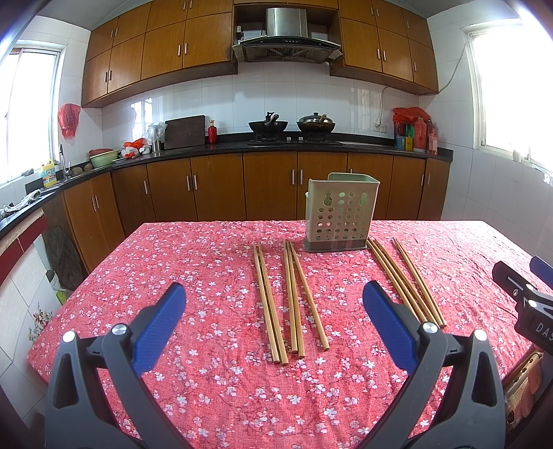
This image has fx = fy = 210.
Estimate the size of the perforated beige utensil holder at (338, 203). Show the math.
Physical size ≈ 15.5 cm
Opposite edges: (340, 250), (343, 173)
Size in the image = √((343 − 340)² + (250 − 173)²) = 77 px
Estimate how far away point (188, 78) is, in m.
1.535
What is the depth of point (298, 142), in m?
1.524
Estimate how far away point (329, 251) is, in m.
0.412
